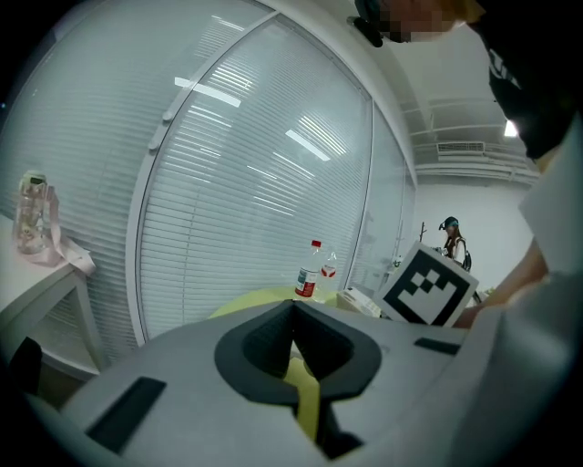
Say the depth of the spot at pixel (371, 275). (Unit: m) 1.173
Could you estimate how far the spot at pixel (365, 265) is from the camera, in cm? 105.3
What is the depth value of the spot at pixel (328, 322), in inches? 2.8
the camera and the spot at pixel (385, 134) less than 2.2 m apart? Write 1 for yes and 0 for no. 1
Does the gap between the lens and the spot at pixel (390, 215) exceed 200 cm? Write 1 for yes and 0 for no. 0
